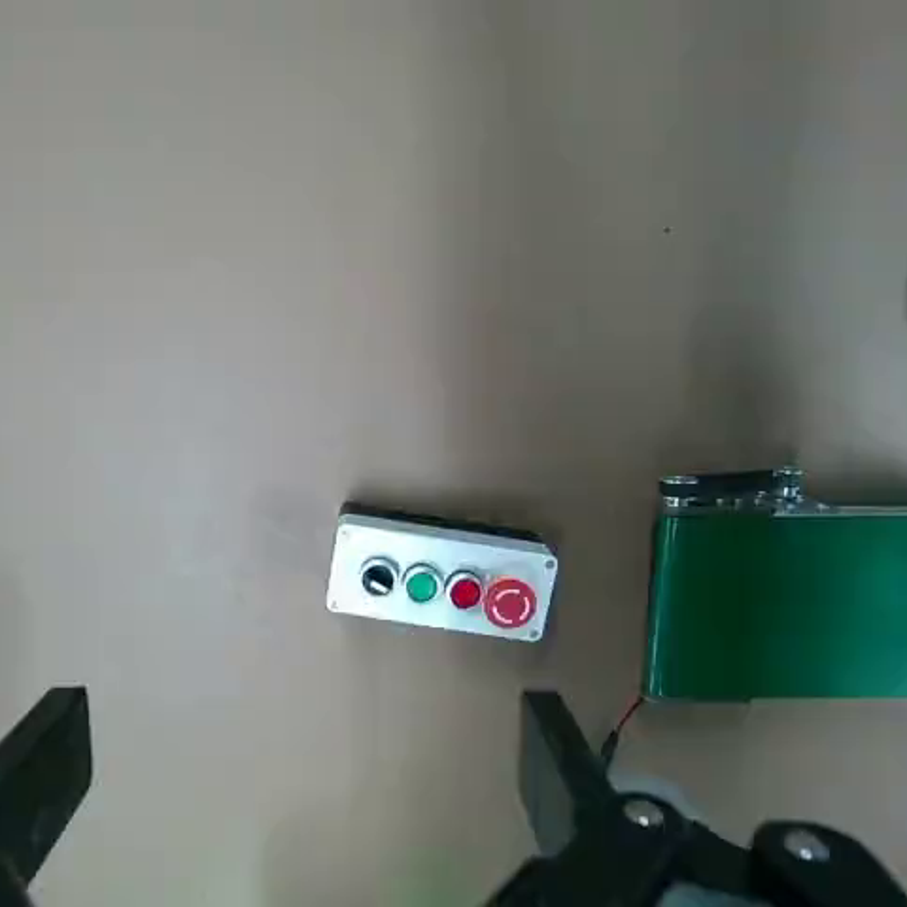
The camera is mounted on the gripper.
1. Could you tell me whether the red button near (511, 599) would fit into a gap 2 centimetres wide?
No
